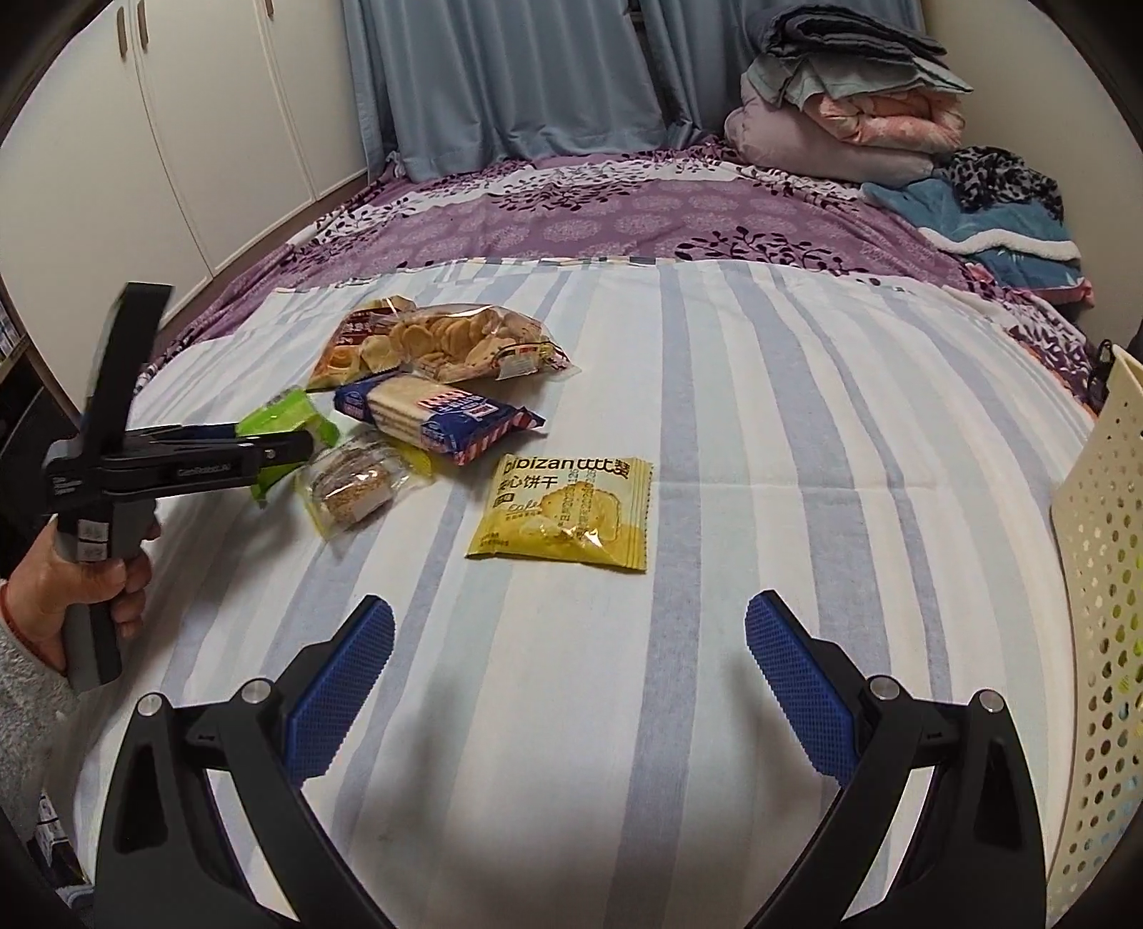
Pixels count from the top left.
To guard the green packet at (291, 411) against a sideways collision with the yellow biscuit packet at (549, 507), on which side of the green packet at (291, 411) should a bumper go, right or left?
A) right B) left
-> A
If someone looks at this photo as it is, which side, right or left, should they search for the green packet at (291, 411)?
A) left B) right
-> A
